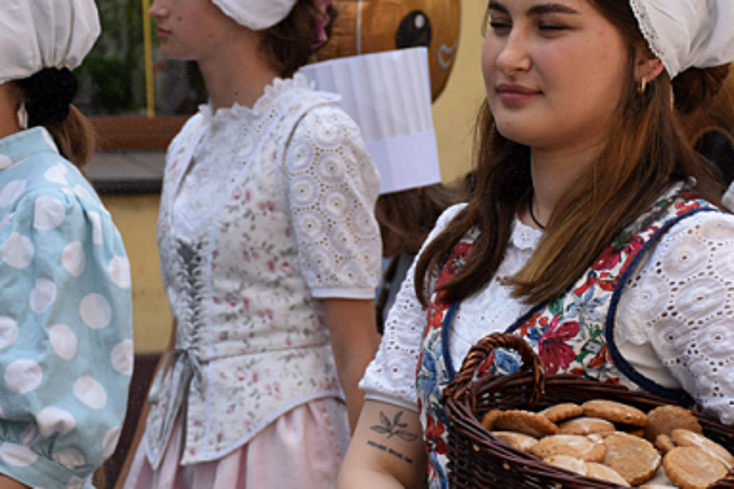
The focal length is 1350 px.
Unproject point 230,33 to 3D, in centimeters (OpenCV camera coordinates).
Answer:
(-32, -49, 318)

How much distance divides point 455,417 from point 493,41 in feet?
1.99

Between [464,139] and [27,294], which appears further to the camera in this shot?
[464,139]

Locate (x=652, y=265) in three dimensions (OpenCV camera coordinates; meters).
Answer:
(0.34, 0.03, 1.63)

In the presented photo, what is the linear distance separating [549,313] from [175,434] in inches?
61.6

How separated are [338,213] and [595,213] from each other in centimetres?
129

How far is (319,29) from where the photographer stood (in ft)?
11.0

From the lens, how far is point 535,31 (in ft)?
5.75

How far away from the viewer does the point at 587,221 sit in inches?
66.8

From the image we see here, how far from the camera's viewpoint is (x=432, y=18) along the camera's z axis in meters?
4.17

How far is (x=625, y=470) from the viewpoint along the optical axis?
1.34 m

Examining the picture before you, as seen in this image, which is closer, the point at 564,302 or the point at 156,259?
the point at 564,302

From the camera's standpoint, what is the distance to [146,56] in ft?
18.6

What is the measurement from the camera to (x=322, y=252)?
9.57ft

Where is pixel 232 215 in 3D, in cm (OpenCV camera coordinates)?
(-30, -6, 299)

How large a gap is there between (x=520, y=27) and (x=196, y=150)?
1612mm

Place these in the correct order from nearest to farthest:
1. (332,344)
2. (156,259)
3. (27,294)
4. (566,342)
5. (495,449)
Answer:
(495,449) → (566,342) → (27,294) → (332,344) → (156,259)

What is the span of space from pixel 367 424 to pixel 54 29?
0.85 meters

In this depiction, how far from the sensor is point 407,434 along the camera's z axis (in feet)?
6.02

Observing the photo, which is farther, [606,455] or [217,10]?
[217,10]

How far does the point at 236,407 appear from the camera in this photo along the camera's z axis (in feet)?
9.72

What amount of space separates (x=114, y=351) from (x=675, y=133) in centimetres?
87

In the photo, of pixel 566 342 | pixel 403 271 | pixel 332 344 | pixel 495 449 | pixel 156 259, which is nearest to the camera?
pixel 495 449
